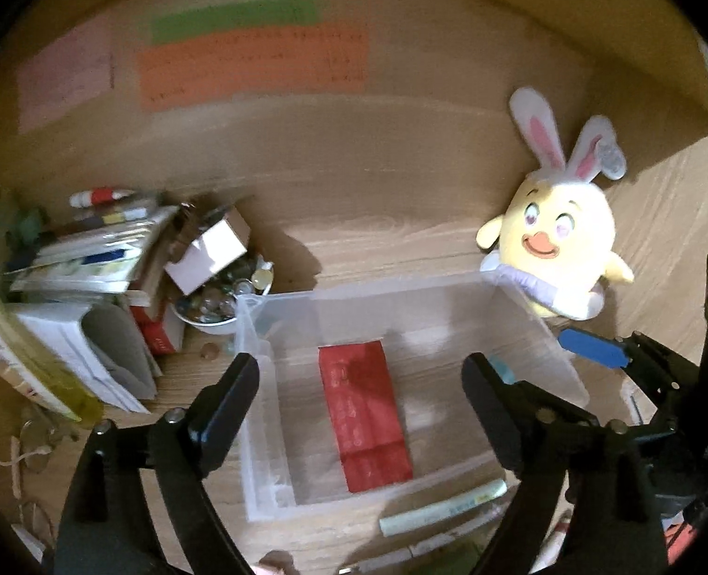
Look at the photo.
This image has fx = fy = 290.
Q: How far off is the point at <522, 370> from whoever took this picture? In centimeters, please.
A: 24.7 centimeters, roughly.
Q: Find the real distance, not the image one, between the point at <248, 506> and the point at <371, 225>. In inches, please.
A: Somewhere around 11.7 inches.
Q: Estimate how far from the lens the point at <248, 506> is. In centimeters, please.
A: 11.1 centimeters from the camera.
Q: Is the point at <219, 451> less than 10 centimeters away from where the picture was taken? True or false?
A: True
